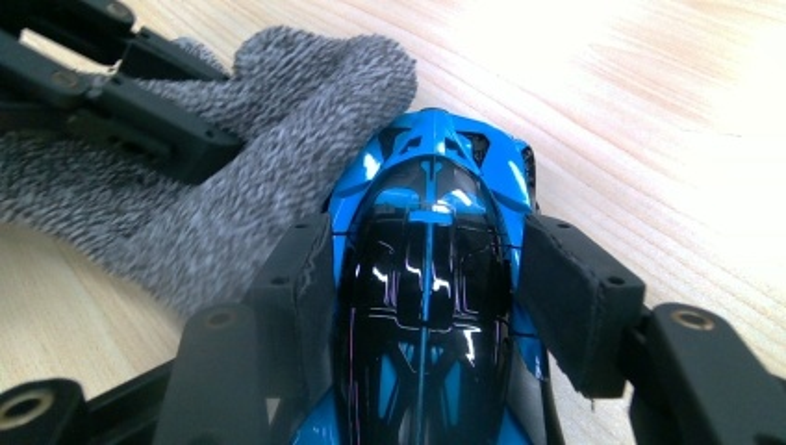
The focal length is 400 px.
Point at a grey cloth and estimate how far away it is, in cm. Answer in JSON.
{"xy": [317, 89], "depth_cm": 14.0}
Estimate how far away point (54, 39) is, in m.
0.131
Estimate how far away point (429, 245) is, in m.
0.089
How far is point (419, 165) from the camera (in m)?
0.118
